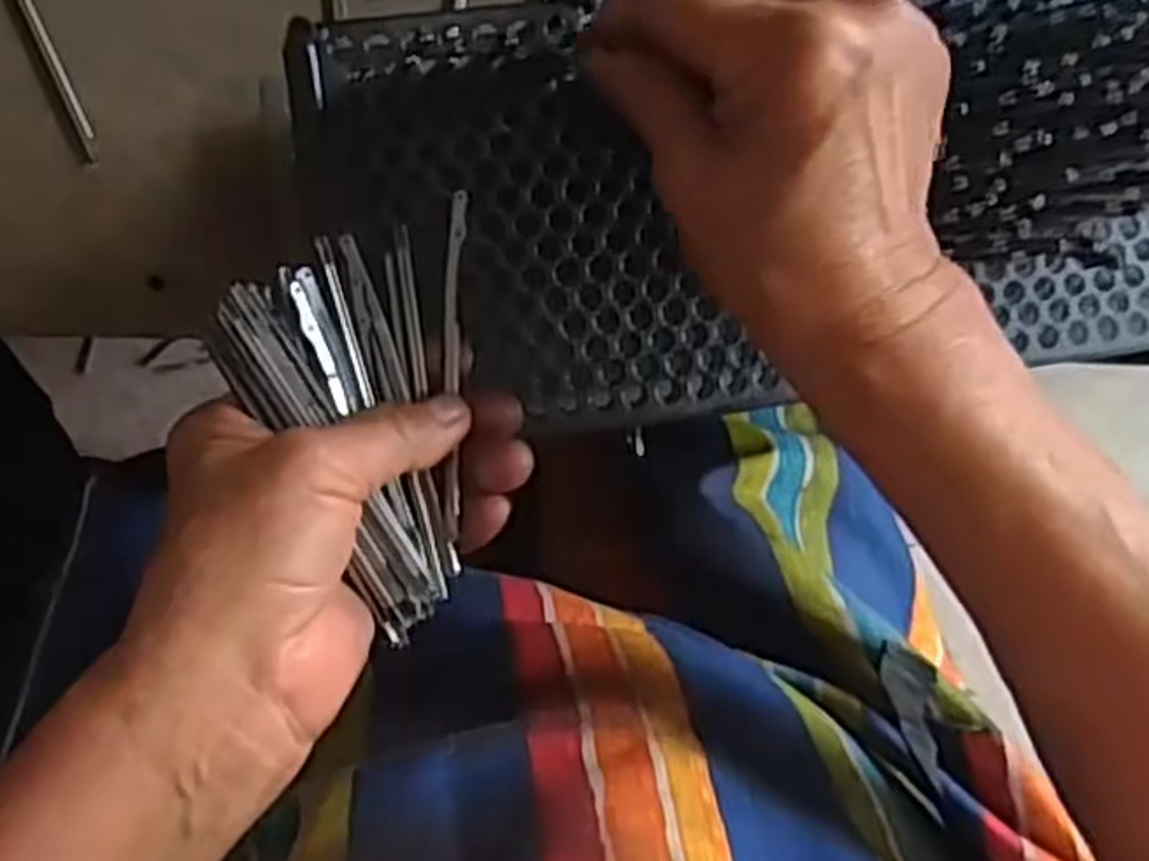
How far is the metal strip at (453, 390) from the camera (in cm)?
34.1
